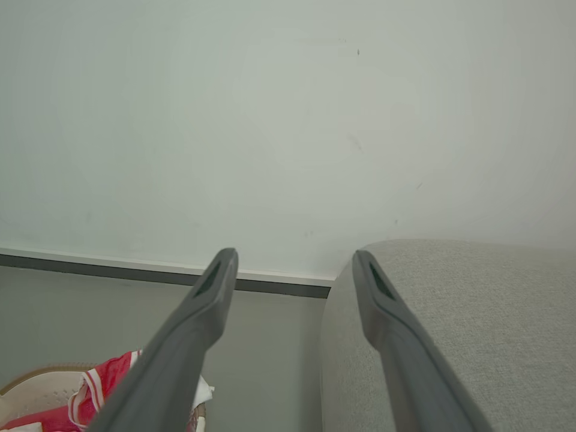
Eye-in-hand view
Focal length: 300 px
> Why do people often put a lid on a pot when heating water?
A lid traps heat, so the water boils faster.
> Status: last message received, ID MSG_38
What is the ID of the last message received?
MSG_38
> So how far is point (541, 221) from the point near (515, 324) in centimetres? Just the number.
56
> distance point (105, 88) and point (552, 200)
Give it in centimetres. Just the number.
101
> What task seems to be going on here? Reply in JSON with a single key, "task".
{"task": "possibly handling laundry or cloth, though the gripper isn't holding anything"}
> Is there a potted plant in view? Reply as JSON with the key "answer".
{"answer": "no"}
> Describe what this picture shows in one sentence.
Two grey gripper fingers point toward a pale wall, with a round container holding red and white fabric at the lower left and a grey textured object, perhaps upholstered furniture, at the lower right.
